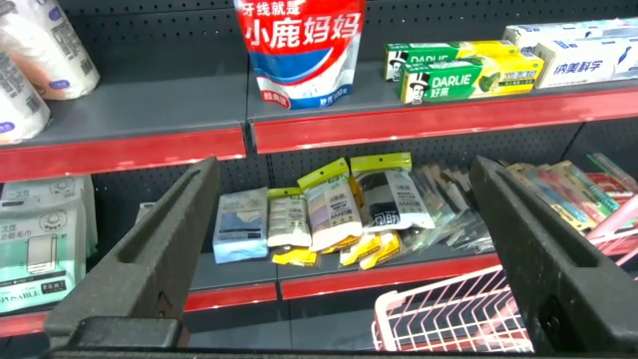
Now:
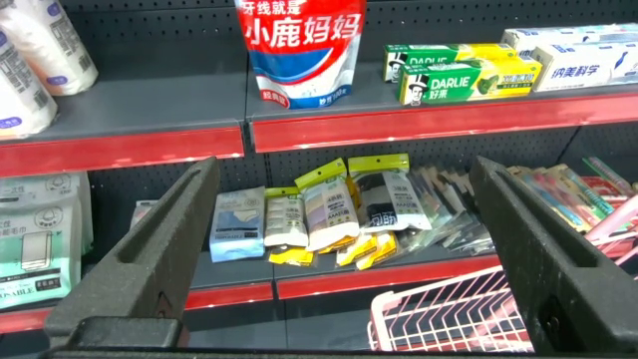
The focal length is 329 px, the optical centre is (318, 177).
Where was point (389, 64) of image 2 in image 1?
[389, 63]
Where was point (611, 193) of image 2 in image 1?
[616, 190]
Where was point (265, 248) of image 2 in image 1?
[269, 249]
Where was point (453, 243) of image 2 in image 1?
[456, 242]
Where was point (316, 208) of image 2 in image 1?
[319, 208]
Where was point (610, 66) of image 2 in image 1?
[613, 61]
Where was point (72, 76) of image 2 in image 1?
[74, 80]
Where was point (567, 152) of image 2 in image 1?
[571, 148]
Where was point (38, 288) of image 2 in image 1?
[44, 291]
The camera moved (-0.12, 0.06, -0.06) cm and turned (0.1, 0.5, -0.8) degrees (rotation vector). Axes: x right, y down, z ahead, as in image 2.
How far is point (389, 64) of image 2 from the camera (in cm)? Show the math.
In image 1: (389, 63)
Lens distortion: small
Without the rotation = (389, 63) rotated by (-0.1, -0.5, 0.8) degrees = (388, 65)
Shift in x = 388 - 389 = -1 px, too small to triangulate
Estimated depth ≈ 46.7 cm
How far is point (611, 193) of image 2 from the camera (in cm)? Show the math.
In image 1: (616, 190)
Lens distortion: small
Without the rotation = (616, 190) rotated by (-0.1, -0.5, 0.8) degrees = (611, 195)
Shift in y = 195 - 193 = 2 px, too small to triangulate
Estimated depth ≈ 92.3 cm
